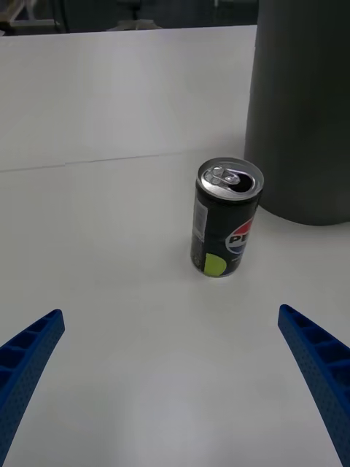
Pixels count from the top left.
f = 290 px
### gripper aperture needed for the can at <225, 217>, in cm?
~4.8 cm

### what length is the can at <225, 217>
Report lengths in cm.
~11.2 cm

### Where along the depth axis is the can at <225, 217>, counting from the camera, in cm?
~22.2 cm

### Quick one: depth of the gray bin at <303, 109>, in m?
~0.247 m

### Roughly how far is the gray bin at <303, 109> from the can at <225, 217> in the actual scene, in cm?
~12.3 cm

